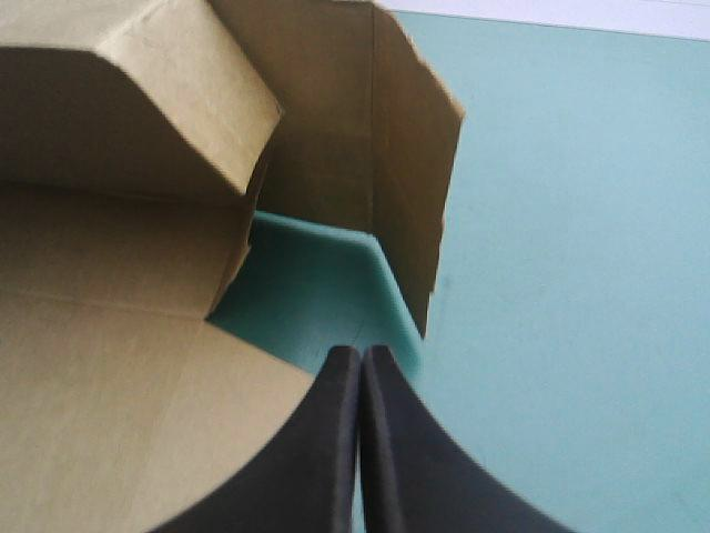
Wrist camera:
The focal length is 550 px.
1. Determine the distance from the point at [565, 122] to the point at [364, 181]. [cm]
Approximately 24.7cm.
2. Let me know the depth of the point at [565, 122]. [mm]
Approximately 499mm.
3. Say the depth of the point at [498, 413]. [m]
Approximately 0.336m.
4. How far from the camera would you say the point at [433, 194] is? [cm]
Approximately 27.1cm.
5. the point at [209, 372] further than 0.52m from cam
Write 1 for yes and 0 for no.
0
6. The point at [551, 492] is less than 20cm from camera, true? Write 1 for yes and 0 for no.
0
